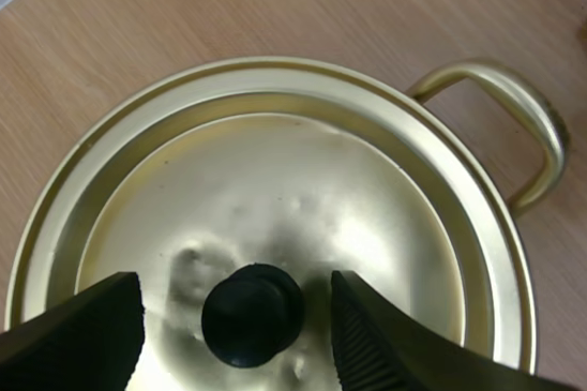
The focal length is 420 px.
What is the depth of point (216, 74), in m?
0.15
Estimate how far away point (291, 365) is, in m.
0.13
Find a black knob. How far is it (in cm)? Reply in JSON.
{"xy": [253, 313], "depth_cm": 11.0}
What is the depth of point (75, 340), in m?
0.09
